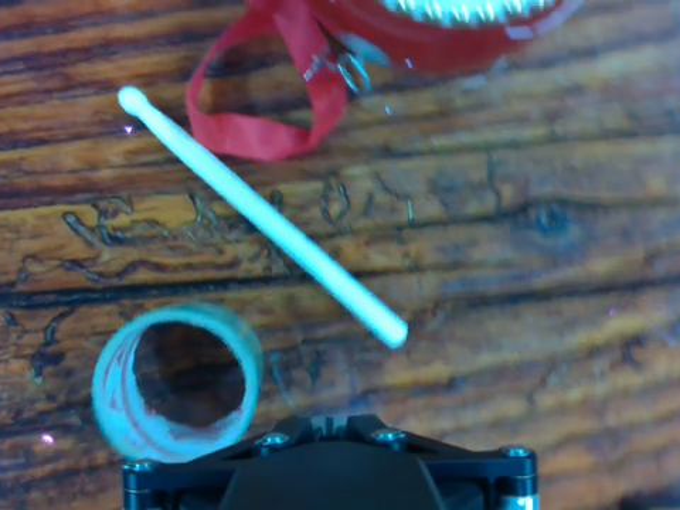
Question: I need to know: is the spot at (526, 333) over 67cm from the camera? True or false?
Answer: False

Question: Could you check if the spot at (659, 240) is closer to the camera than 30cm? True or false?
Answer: False

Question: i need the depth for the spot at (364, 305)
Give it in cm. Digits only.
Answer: 40.2

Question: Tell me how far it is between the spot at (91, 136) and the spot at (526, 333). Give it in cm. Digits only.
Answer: 30.3

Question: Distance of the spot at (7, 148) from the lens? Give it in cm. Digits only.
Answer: 39.6

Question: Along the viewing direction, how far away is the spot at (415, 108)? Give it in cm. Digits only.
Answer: 41.1

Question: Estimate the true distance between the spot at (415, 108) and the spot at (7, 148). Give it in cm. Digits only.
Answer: 25.6

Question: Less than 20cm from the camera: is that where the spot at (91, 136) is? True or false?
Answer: False

